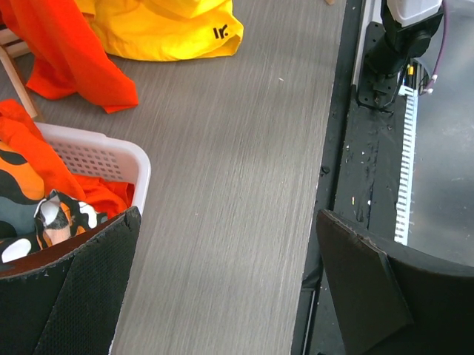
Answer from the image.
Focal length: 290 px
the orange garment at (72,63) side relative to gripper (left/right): Left.
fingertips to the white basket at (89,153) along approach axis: 17.3 cm.
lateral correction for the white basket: 17.8 cm left.
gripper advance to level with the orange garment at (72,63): 22.6 cm.
